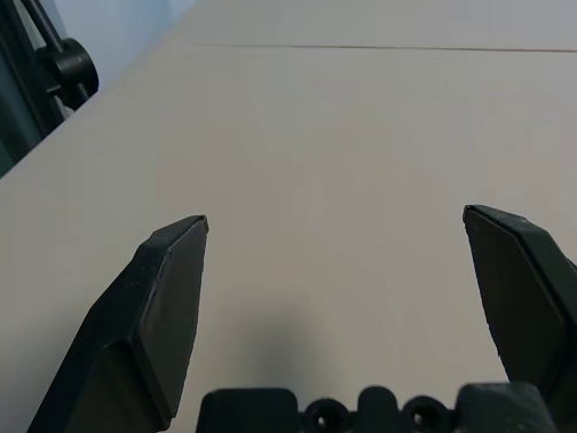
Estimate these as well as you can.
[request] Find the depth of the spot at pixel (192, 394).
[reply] 16.0 cm
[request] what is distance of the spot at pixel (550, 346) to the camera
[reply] 7.7 cm
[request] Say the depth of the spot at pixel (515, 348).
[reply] 8.8 cm
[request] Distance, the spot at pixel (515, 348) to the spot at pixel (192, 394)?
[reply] 11.2 cm
